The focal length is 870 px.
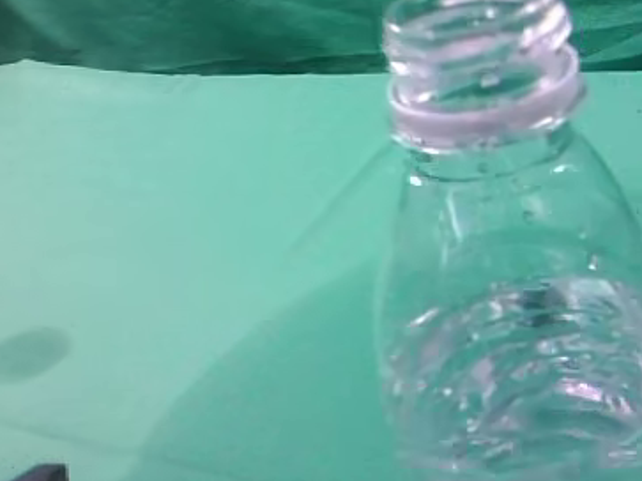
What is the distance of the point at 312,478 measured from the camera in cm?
30.4

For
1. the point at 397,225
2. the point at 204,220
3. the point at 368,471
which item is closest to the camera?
the point at 368,471

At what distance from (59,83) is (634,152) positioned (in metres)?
0.52

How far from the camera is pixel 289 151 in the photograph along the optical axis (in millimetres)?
544

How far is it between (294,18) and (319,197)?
241mm

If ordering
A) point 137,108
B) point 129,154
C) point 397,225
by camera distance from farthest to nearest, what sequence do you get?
point 137,108 → point 129,154 → point 397,225

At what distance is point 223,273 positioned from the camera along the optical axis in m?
0.44

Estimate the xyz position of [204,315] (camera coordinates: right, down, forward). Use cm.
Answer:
(-5.4, 3.5, 41.0)

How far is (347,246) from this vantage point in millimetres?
432

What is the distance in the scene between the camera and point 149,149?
1.974ft

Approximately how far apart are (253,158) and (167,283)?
0.13 meters

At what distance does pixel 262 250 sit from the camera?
0.45 m

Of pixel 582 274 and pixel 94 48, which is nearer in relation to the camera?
pixel 582 274

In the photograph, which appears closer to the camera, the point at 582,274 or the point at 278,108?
the point at 582,274

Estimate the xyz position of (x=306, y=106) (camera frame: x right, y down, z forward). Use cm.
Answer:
(-0.9, -9.1, 59.8)

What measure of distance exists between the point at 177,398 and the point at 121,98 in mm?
397

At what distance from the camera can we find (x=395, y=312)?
1.221 feet

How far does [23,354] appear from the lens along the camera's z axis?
423 mm

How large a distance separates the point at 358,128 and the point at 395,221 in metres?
0.13

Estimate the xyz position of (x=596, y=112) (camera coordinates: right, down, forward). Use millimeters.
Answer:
(159, -74, 491)

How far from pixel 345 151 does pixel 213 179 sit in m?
0.08

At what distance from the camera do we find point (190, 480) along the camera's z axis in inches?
12.56

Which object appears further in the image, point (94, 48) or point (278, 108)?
point (94, 48)
